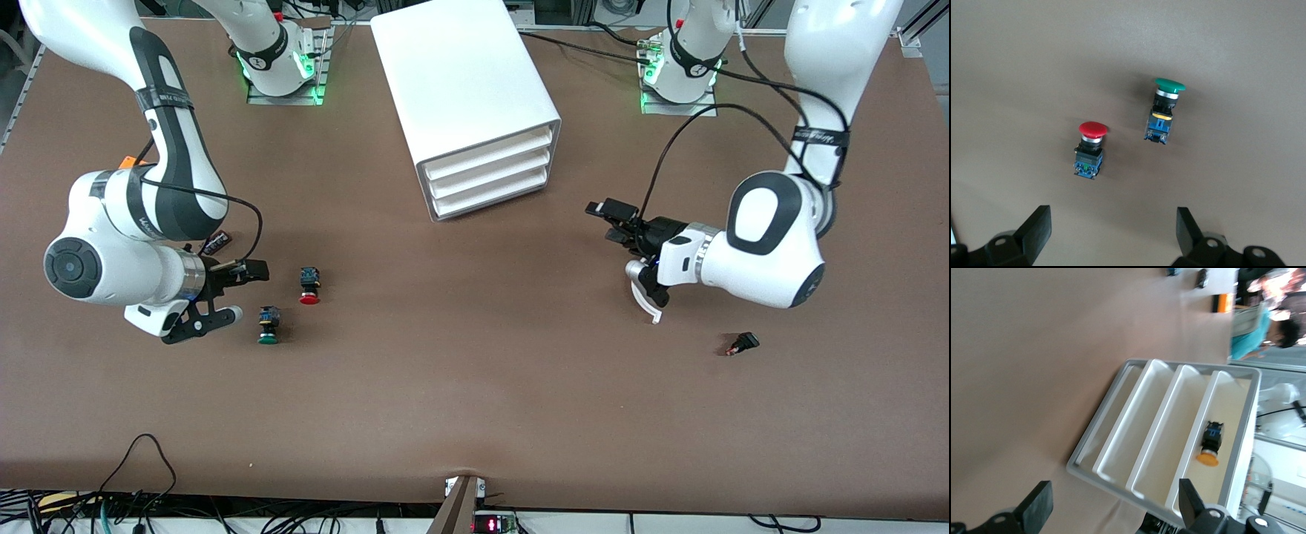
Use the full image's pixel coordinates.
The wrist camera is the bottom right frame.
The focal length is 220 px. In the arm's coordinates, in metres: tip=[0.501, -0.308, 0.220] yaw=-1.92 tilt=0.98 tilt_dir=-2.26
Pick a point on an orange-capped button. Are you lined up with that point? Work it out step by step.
Orange-capped button: pixel (1211, 441)
Spot straight below the gripper: (984, 416)
Error right in the picture ≈ 0.257 m
Error up in the picture ≈ -0.090 m
Picture right, in the arm's axes = (cos(yaw), sin(yaw)) = (cos(-1.92), sin(-1.92)) = (-0.342, -0.940)
Picture up, in the arm's axes = (-sin(yaw), cos(yaw)) = (0.940, -0.342)
Move = error right * picture right + error up * picture up = 0.257 * (-0.342, -0.940) + (-0.090) * (0.940, -0.342) = (-0.172, -0.211) m
Goal = tip + move = (0.501, -0.308) + (-0.172, -0.211) = (0.329, -0.519) m
Distance to move = sqrt((-0.172)^2 + (-0.211)^2) = 0.272 m
Lined up (within 0.02 m)? 0.272 >= 0.02, so no
